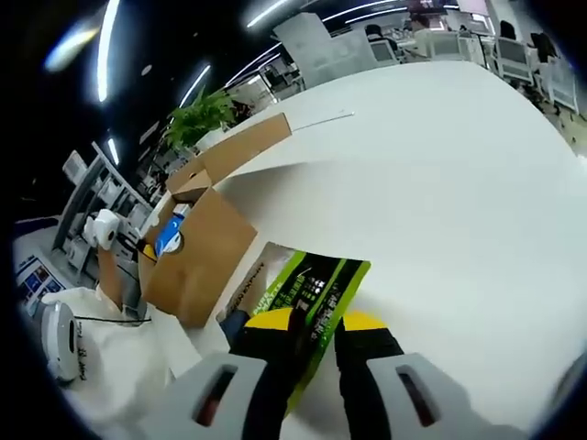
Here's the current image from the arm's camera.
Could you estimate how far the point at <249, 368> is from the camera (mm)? 52 mm from the camera.
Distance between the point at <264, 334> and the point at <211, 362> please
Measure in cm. 3.2 cm or so.
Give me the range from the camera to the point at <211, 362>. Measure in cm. 5.2 cm or so.
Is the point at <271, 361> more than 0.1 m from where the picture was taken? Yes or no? no
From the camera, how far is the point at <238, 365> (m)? Its depth is about 0.053 m.
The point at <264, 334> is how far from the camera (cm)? Estimated at 7.9 cm.
